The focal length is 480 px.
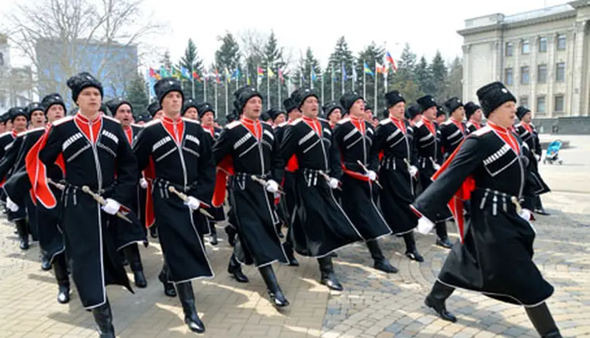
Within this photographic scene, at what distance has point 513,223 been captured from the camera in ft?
13.8

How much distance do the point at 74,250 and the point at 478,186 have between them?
3782 mm

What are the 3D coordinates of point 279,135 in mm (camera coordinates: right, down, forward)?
(-247, -544, 7773)

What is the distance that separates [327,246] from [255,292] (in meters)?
1.05

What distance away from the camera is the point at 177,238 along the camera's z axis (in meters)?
4.90

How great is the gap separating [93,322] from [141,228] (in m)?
1.23

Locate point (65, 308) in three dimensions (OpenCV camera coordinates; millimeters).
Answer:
(-2628, 1592, 5461)

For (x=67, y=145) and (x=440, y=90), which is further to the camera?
(x=440, y=90)

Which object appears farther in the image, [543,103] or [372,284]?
[543,103]

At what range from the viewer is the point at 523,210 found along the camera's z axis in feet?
14.3

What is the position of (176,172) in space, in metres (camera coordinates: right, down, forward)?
(-1.25, 0.03, 5.03)

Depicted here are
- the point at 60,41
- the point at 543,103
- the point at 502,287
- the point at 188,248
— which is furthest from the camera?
the point at 543,103

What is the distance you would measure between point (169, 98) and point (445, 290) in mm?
3474

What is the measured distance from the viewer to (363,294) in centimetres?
565

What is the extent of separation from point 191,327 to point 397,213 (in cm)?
363

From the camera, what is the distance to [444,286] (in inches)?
188

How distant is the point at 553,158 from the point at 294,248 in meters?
19.2

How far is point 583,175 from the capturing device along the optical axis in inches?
669

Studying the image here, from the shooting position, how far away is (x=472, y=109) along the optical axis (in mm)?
9531

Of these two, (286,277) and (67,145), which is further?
(286,277)

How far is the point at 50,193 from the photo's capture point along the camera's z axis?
4.70 meters

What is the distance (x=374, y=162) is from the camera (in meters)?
7.30

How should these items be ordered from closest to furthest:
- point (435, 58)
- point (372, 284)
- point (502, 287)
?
1. point (502, 287)
2. point (372, 284)
3. point (435, 58)
